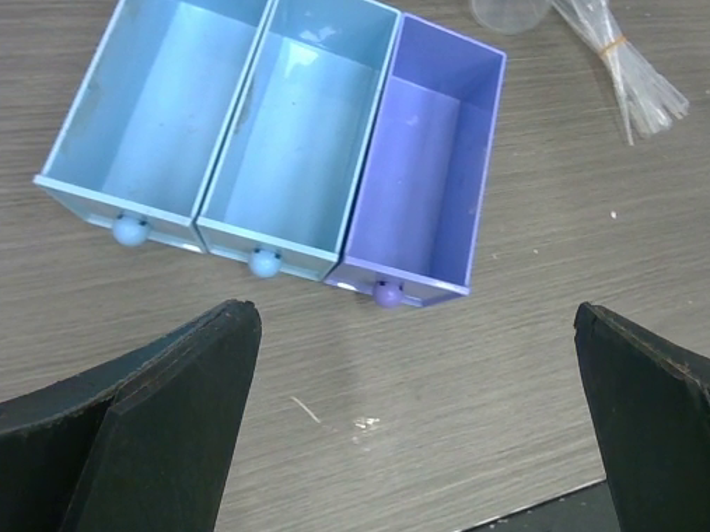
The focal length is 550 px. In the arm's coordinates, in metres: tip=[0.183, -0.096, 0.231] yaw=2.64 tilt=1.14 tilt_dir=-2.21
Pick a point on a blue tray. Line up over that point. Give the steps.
Blue tray: pixel (280, 139)
Going straight down, the gripper lands at: (320, 355)
Gap right in the image: about -0.033 m
Gap up in the image: about 0.144 m
Image right, in the arm's axes = (cos(yaw), sin(yaw)) = (cos(2.64), sin(2.64)) = (-0.877, 0.481)
Image up, in the arm's axes = (-sin(yaw), cos(yaw)) = (-0.481, -0.877)
Move = gap right * image right + gap up * image up = -0.033 * (-0.877, 0.481) + 0.144 * (-0.481, -0.877) = (-0.040, -0.142) m
Goal = tip + move = (0.183, -0.096) + (-0.040, -0.142) = (0.143, -0.238) m
Length of the move = sqrt((-0.040)^2 + (-0.142)^2) = 0.148 m
Lined up already (within 0.02 m)? 0.148 >= 0.02, so no
